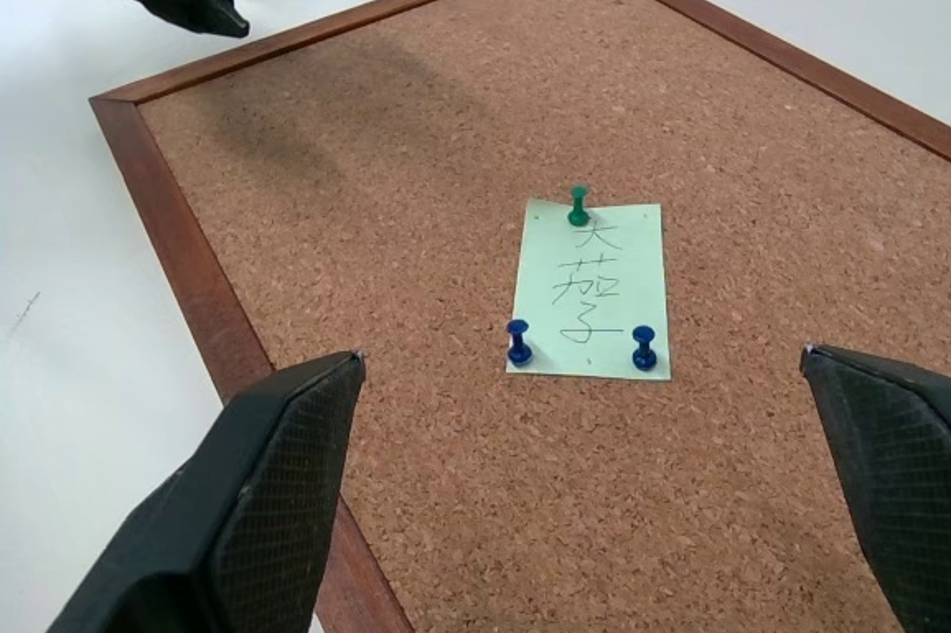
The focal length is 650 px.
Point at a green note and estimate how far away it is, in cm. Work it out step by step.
Position in the image: (587, 294)
Edge pixels: (517, 287), (667, 292)
Apparent size = √((667 − 517)² + (292 − 287)²) = 150 px
Actual size ≈ 5.0 cm
Distance from the camera = focal length × actual size ÷ apparent size = 650 × 5.0 ÷ 150 = 21.7 cm
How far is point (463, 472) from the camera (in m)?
0.177
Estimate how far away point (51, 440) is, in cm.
19.7
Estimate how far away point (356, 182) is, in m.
0.259
